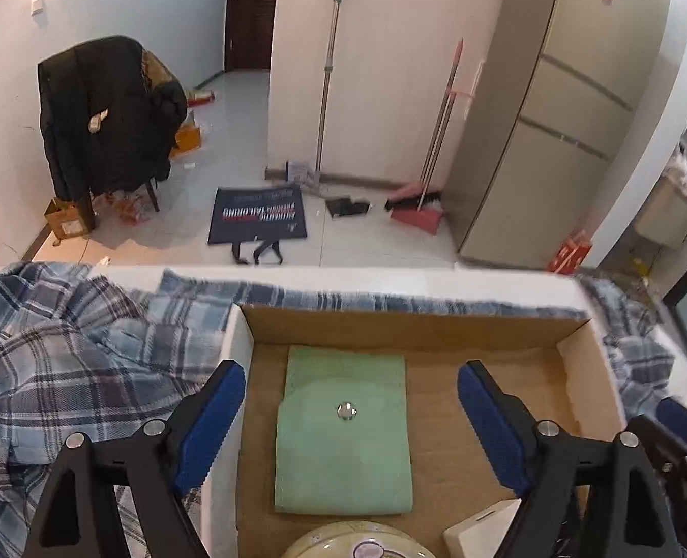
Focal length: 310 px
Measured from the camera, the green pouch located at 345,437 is 14.8 cm away.
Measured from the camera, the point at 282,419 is 14.9 cm away.
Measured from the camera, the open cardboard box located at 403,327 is 17.2 cm away.
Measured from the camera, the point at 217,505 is 9.7 cm away.
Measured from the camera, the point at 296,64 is 112.7 cm away.
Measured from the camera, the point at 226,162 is 168.5 cm away.
